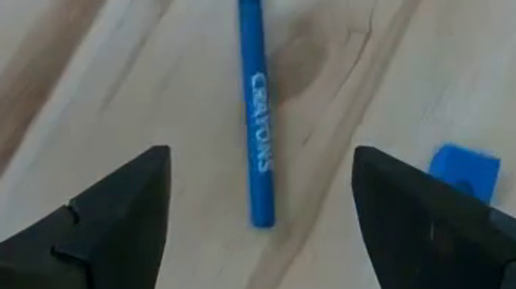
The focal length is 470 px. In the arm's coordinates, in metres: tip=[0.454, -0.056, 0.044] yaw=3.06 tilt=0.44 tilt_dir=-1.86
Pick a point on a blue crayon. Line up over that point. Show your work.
Blue crayon: at (255, 99)
Going straight down, the gripper lands at: (244, 158)
Gap right in the picture ~ 0.003 m
Gap up in the picture ~ 0.019 m
Picture right, in the arm's axes = (cos(yaw), sin(yaw)) = (cos(3.06), sin(3.06)) = (-0.997, 0.082)
Picture up, in the arm's axes = (-sin(yaw), cos(yaw)) = (-0.082, -0.997)
Move = gap right * picture right + gap up * picture up = 0.003 * (-0.997, 0.082) + 0.019 * (-0.082, -0.997) = (-0.005, -0.019) m
Target = tip + move = (0.454, -0.056) + (-0.005, -0.019) = (0.449, -0.075) m
Distance to move = sqrt((-0.005)**2 + (-0.019)**2) = 0.01965 m
Lined up already (within 0.02 m)? 0.01965 < 0.02, so yes
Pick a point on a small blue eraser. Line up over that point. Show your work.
Small blue eraser: at (462, 172)
Going straight down, the gripper lands at: (244, 158)
Gap right in the picture ~ 0.078 m
Gap up in the picture ~ -0.006 m
Picture right, in the arm's axes = (cos(yaw), sin(yaw)) = (cos(3.06), sin(3.06)) = (-0.997, 0.082)
Picture up, in the arm's axes = (-sin(yaw), cos(yaw)) = (-0.082, -0.997)
Move = gap right * picture right + gap up * picture up = 0.078 * (-0.997, 0.082) + (-0.006) * (-0.082, -0.997) = (-0.077, 0.012) m
Target = tip + move = (0.454, -0.056) + (-0.077, 0.012) = (0.377, -0.044) m
Distance to move = sqrt((-0.077)**2 + 0.012**2) = 0.078 m
Lined up already (within 0.02 m)? 0.078 >= 0.02, so no
